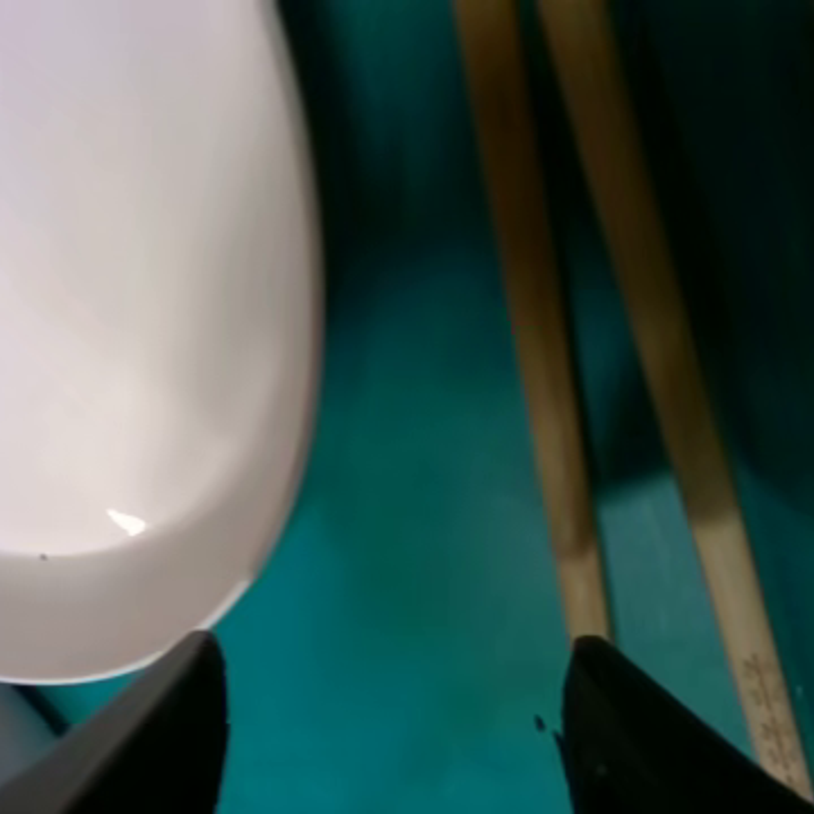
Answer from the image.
where's the chopsticks at column 537, row 340 from the tool tip, lateral vertical and depth
Give it in mm. Number only. Positive means right and down and forward.
21, -36, 27
